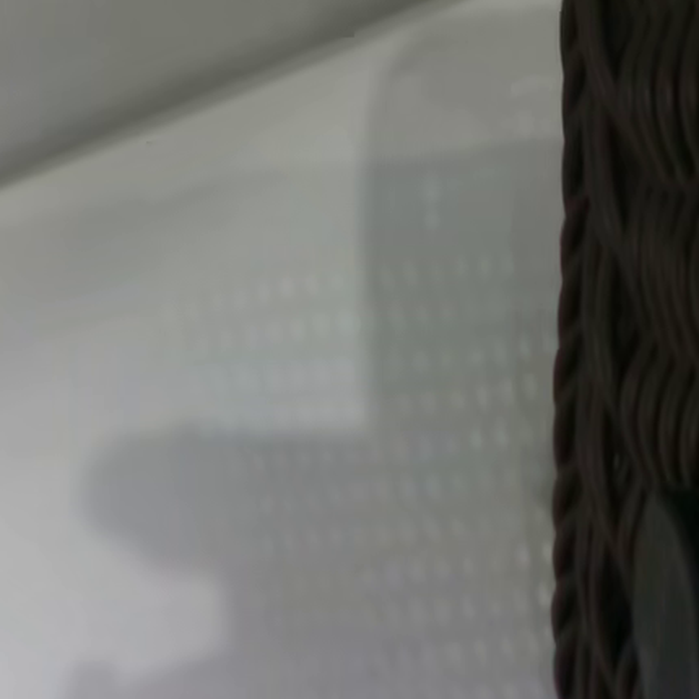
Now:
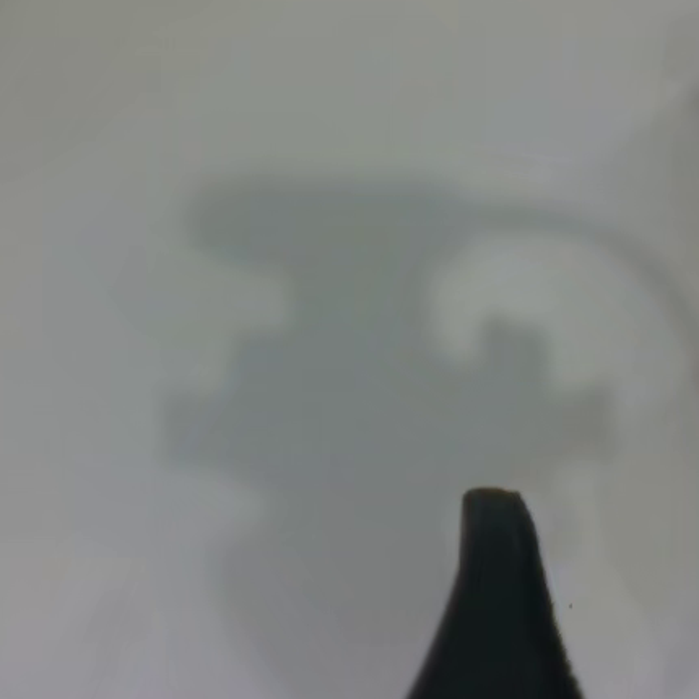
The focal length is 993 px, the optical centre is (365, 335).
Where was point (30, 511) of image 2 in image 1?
out of view
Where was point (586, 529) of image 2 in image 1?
out of view
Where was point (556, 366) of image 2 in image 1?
out of view
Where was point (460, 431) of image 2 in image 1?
out of view
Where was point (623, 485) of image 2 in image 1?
out of view
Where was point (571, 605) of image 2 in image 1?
out of view
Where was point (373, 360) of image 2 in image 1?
out of view
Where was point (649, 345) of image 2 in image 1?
out of view
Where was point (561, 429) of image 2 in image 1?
out of view
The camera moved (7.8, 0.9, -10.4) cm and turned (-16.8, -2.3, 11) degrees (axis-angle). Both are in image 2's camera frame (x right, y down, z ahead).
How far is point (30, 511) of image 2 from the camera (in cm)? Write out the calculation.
Match in image 1: out of view, so can't triangulate
Depth ≈ 37.3 cm
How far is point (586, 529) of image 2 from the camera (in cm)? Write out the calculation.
Match in image 1: out of view, so can't triangulate
Depth ≈ 36.9 cm
